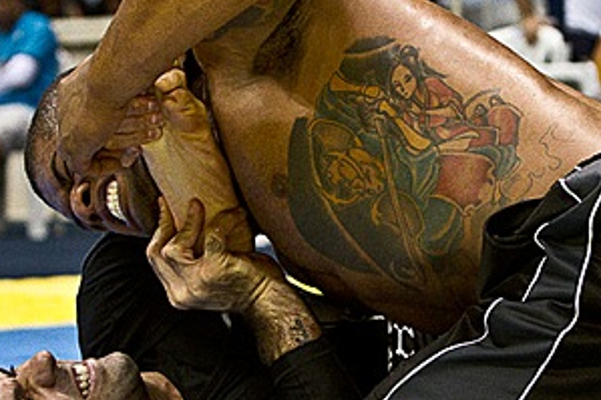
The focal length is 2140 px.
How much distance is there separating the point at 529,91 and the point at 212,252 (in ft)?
1.63

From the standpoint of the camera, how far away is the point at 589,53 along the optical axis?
33.5 feet

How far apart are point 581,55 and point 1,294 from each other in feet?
11.2

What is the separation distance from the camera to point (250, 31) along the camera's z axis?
2.80 metres

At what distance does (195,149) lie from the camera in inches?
115

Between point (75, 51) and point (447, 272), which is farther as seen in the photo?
point (75, 51)

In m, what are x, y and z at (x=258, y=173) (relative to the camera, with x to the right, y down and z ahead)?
(-0.06, -0.04, 2.95)

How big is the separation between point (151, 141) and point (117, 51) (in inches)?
9.4

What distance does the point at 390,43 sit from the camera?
9.40 feet

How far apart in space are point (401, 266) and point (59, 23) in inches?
416

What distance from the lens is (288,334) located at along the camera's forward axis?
9.79 feet

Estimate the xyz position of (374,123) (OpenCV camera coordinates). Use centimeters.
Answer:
(10, -10, 287)

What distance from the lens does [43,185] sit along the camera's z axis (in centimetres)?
309

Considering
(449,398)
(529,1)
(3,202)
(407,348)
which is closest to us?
(449,398)

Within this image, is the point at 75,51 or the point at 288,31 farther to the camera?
the point at 75,51

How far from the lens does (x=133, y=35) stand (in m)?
2.68

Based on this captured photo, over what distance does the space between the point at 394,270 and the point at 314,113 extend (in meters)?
0.24

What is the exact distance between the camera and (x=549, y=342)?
2.56 metres

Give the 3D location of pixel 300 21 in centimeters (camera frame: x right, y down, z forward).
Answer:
(0, -24, 285)

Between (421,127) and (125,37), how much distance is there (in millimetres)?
424

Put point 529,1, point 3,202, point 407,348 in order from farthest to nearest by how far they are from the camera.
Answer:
1. point 3,202
2. point 529,1
3. point 407,348

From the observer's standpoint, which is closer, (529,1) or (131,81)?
(131,81)

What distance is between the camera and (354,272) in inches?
115
